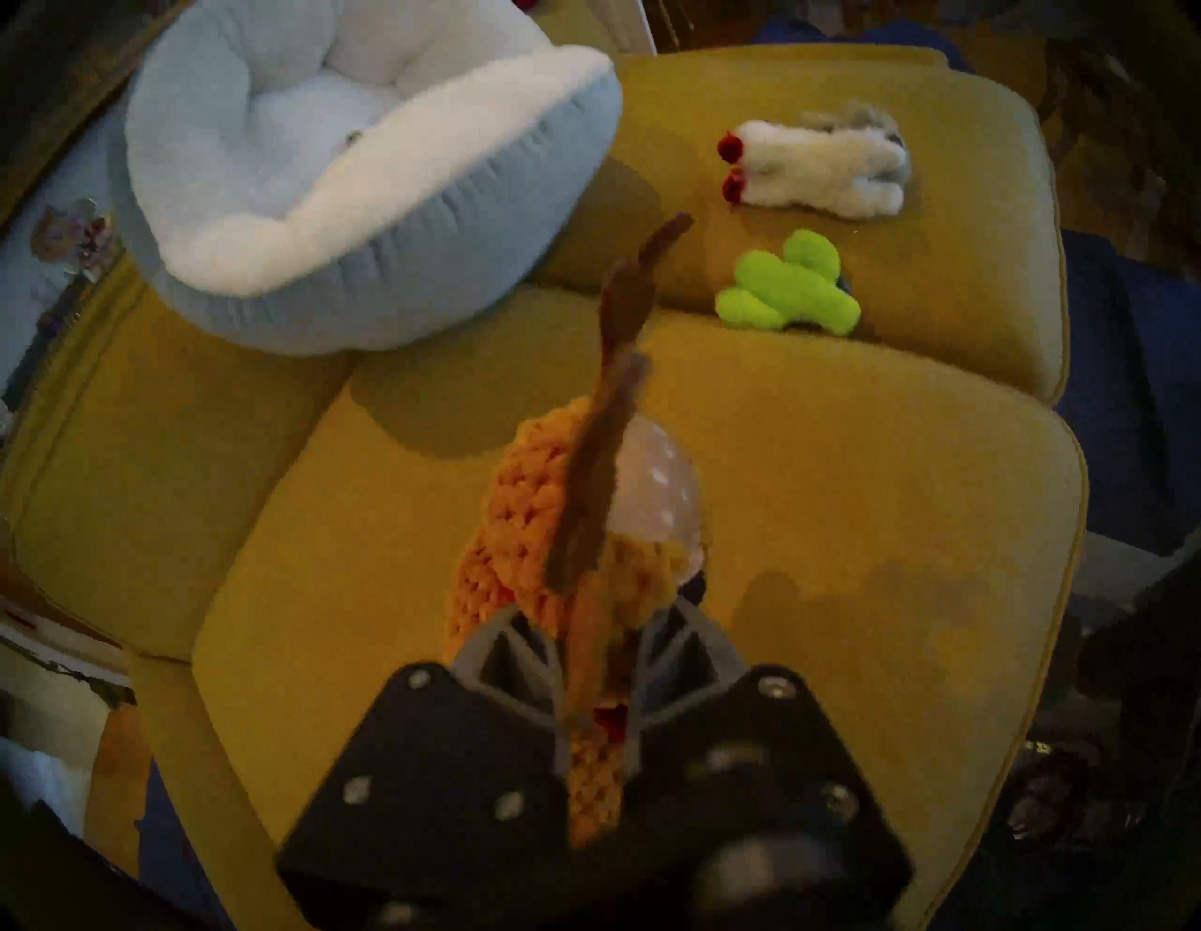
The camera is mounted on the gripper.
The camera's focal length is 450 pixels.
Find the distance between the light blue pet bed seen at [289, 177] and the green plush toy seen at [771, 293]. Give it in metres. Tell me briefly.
About 0.491m apart.

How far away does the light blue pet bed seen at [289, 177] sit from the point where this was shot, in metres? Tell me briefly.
I'd estimate 0.406m.

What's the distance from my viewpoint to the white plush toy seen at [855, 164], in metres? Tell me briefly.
0.320m or so.

